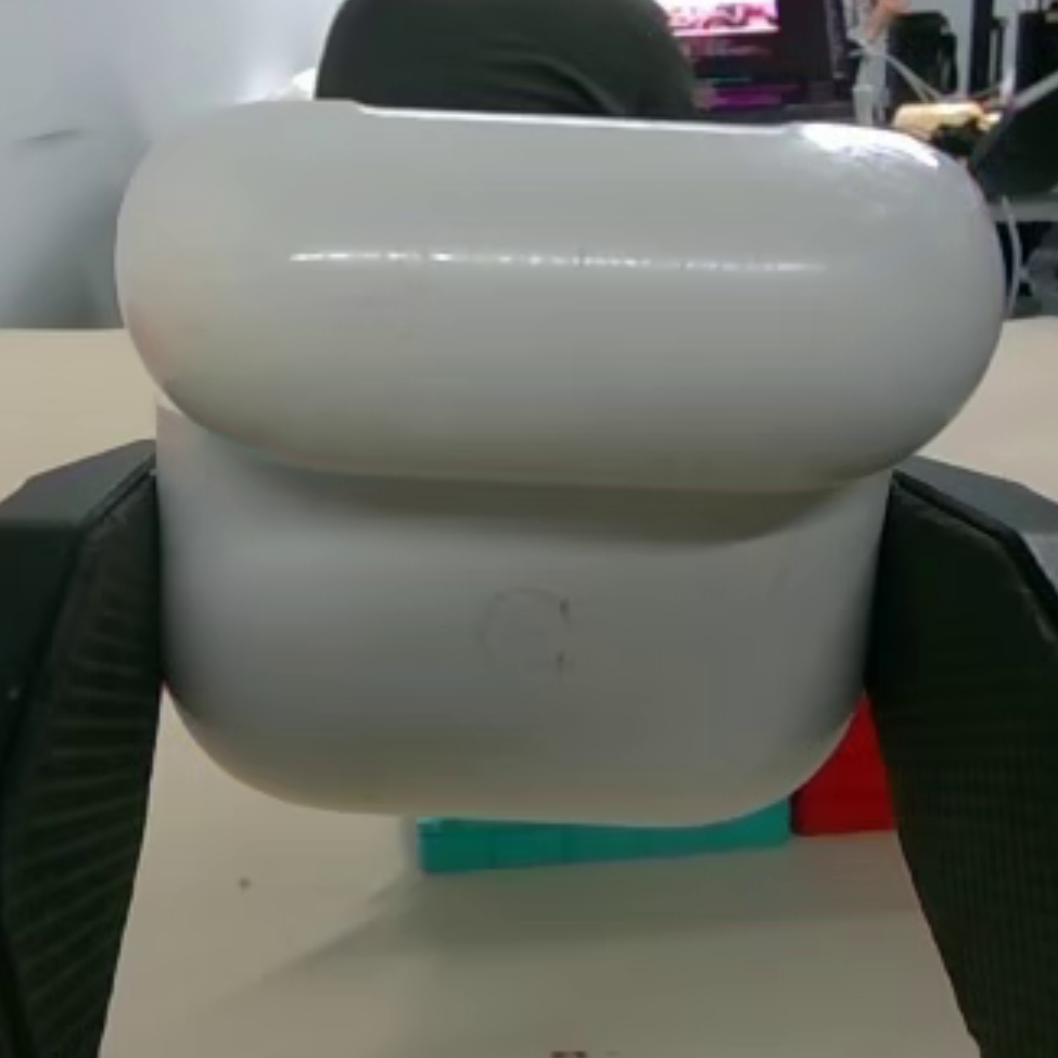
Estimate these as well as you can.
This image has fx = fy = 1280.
How far is the case from where the picture was taken? (in m) Tell me briefly.

Along the camera's viewing axis, the case is 0.078 meters out.

The case less wide than 0.025 meters?

No

